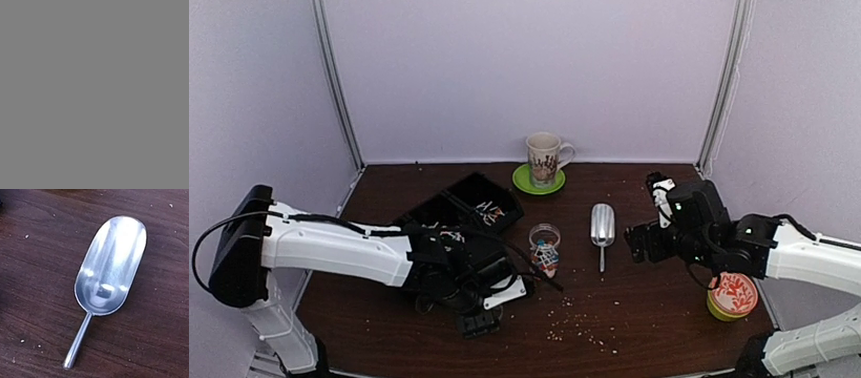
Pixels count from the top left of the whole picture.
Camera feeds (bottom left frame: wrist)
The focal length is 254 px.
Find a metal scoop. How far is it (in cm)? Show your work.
Position in the image: (109, 268)
Edge pixels: (68, 369), (129, 217)
Apparent size = √((129 - 68)² + (369 - 217)²) = 164 px
Actual size ≈ 17.6 cm
Depth = focal length · actual size / apparent size = 254 · 17.6 / 164 = 27.3 cm
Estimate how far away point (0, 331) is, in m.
0.27
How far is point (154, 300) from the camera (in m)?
0.30
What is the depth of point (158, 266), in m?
0.33
